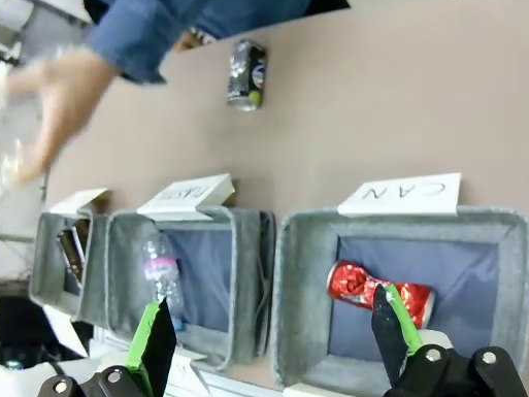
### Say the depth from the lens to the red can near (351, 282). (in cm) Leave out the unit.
42.8

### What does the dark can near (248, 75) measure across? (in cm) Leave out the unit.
6.0

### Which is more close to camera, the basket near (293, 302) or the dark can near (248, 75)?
basket

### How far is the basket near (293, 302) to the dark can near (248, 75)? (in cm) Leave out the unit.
35.9

